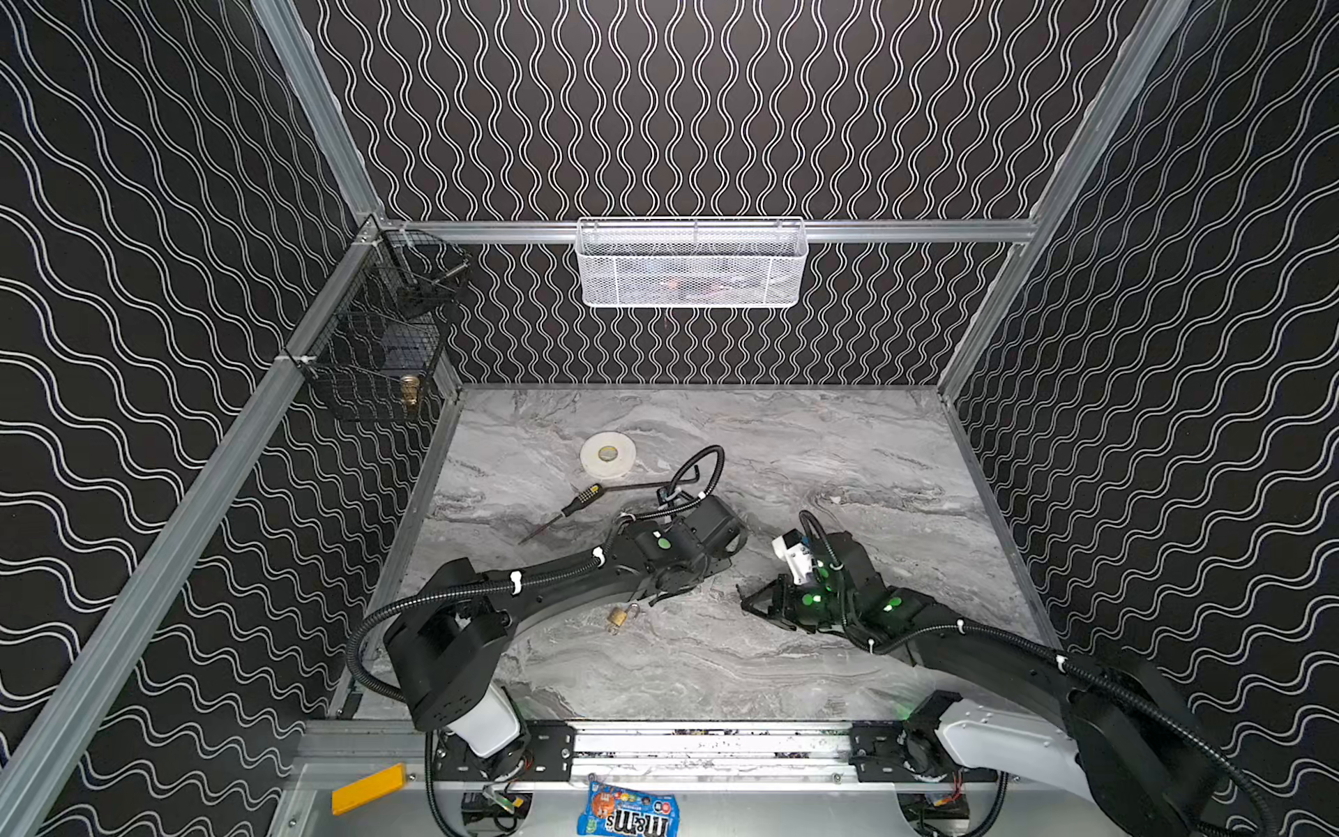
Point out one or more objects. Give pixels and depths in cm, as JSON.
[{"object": "white tape roll", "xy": [609, 455], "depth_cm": 108.6}]
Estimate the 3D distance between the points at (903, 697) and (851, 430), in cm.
55.1
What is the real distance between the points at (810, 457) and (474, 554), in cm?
70.0
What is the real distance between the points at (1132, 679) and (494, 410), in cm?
112.8
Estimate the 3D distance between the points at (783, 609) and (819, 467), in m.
0.43
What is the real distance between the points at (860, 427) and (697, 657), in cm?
61.8
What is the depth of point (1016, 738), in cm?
55.3
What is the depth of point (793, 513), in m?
1.01
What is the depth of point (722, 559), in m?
0.75
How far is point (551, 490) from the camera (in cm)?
104.8
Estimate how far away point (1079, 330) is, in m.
0.85
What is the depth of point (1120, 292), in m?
0.77
